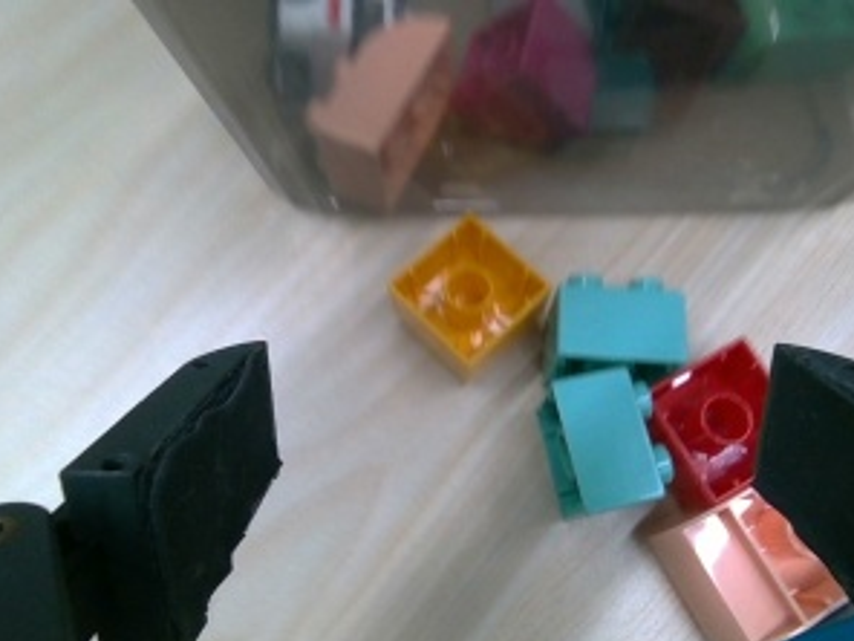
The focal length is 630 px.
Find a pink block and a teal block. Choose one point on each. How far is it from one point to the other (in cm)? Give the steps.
Pink block: at (373, 122), depth ≈ 14.6 cm
Teal block: at (613, 472), depth ≈ 14.3 cm
Gap across the image ≈ 9.8 cm
Depth gap = 14.6 − 14.3 = 0.3 cm
Distance = √(gap across the image² + depth gap²) = √(9.8² + 0.3²) = 9.8 cm
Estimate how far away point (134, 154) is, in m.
0.21
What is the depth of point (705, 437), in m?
0.15
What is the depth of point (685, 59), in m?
0.12
